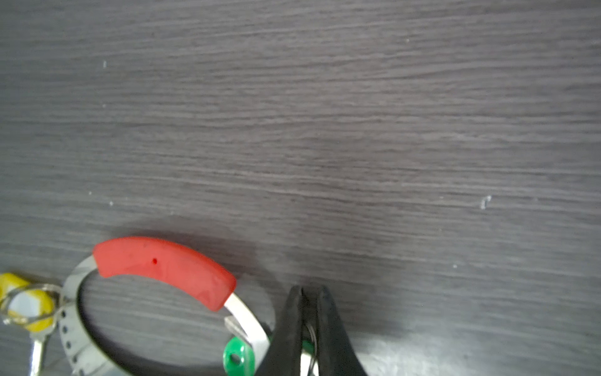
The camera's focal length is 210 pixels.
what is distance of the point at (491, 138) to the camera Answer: about 8.9 cm
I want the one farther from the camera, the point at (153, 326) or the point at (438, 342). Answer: the point at (153, 326)
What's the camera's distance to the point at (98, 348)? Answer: about 11.6 cm
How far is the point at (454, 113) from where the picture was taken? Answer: about 9.1 cm
